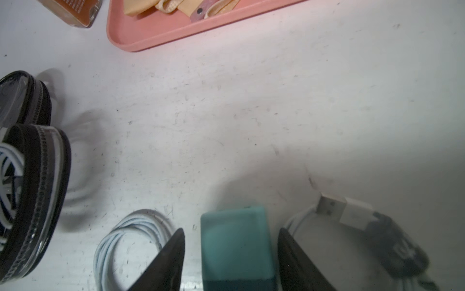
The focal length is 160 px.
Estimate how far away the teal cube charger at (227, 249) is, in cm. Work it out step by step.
Real span ≈ 3.3 cm
Endpoints: (201, 251), (271, 248)
Span in pixels = √((271 - 201)² + (251 - 248)²) = 70 px
Depth = focal length × real span / span in pixels = 160 × 3.3 / 70 = 7.5 cm
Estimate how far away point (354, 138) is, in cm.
10.9
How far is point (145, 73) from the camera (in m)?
0.17
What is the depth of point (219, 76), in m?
0.15
